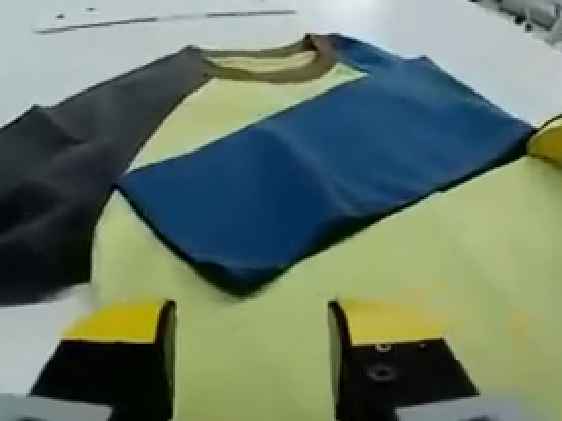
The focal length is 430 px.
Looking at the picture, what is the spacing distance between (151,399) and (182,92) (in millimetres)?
240

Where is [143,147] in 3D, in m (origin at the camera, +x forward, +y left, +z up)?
(0.235, 0.078, 0.035)

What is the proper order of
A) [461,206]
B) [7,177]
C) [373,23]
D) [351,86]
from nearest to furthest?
[7,177], [461,206], [351,86], [373,23]

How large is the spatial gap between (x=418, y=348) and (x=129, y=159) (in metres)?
0.186

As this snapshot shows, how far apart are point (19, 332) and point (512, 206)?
278 mm

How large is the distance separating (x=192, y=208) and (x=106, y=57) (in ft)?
0.619

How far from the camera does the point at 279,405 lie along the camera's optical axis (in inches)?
5.82

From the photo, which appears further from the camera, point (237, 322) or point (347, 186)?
point (347, 186)

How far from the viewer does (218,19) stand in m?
0.405

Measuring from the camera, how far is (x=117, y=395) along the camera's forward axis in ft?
0.238

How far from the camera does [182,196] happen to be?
0.210 metres

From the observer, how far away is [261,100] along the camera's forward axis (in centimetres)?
29.1

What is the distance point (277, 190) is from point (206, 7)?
29.8 centimetres

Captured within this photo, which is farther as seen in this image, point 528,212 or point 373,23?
point 373,23

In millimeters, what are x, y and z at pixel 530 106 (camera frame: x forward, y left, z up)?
(375, -255, 92)

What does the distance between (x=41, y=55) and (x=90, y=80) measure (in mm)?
68

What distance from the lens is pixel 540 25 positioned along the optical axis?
240.3 centimetres

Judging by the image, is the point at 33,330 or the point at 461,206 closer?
the point at 33,330

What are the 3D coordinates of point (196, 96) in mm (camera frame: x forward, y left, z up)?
(283, 58, 77)

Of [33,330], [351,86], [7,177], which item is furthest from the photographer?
[351,86]

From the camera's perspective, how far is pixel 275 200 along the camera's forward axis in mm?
217

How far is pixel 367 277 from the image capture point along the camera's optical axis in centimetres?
19.9

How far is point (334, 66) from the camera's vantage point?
1.153 ft
